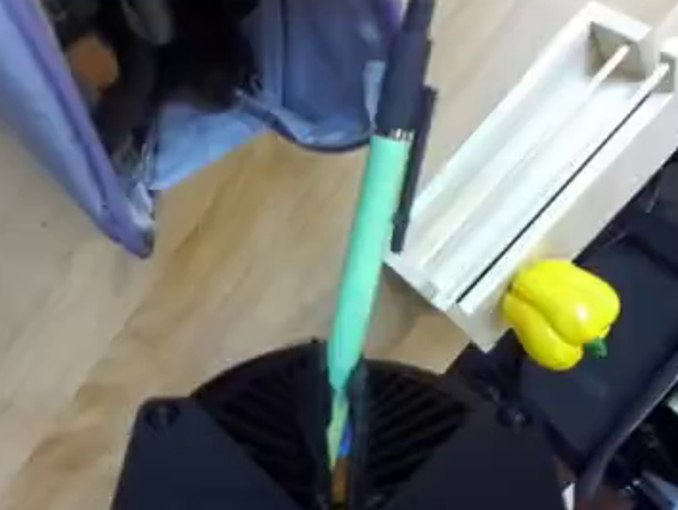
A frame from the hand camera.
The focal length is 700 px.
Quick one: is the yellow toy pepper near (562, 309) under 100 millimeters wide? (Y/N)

Y

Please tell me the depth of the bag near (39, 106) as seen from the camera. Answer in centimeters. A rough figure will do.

16 centimeters

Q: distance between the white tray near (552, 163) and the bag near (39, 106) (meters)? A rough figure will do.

0.32 meters

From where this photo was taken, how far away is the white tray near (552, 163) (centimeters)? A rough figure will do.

41 centimeters

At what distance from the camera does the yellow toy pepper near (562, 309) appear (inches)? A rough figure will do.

15 inches

